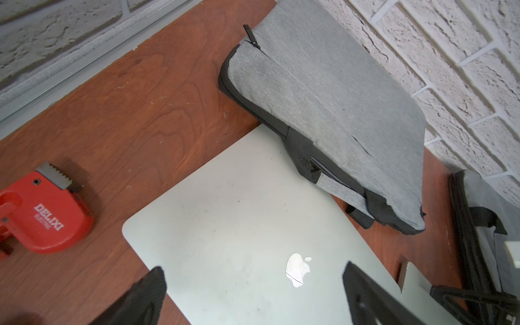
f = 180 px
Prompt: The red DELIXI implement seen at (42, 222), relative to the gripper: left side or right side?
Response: left

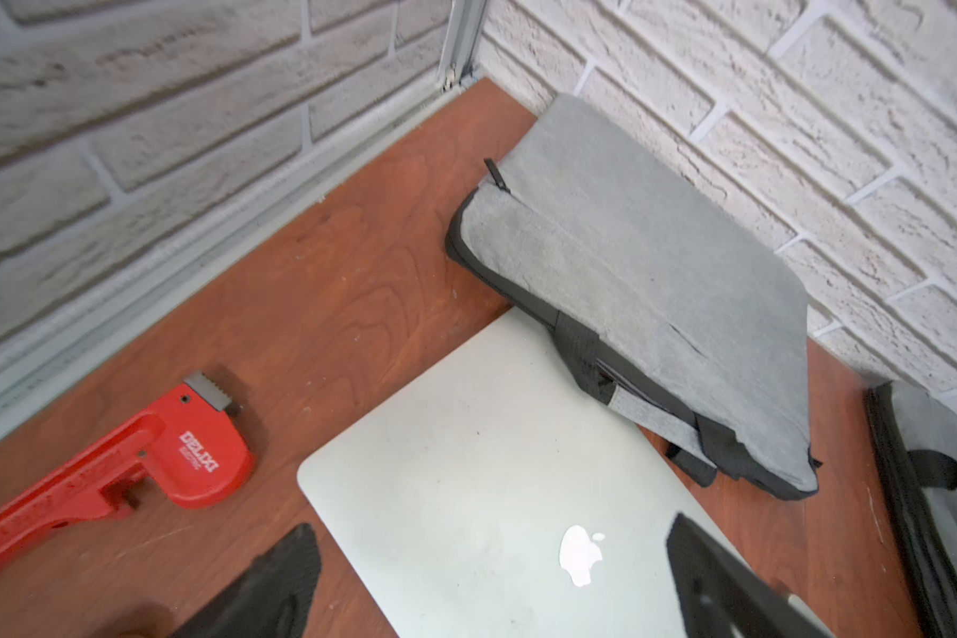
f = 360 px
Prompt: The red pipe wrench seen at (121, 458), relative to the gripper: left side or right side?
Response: left

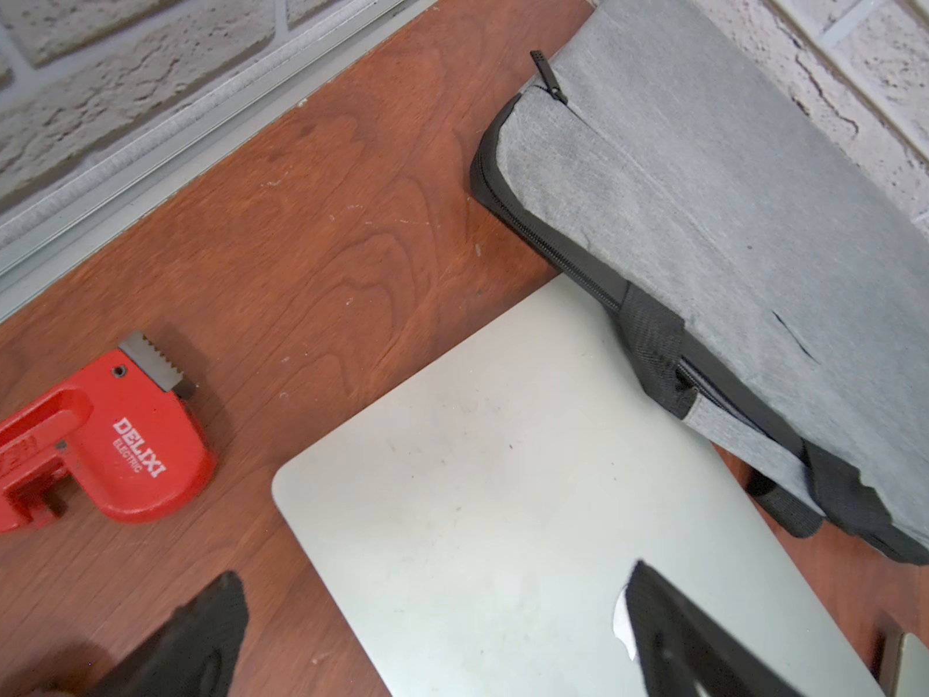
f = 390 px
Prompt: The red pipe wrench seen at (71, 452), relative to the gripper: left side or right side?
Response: left

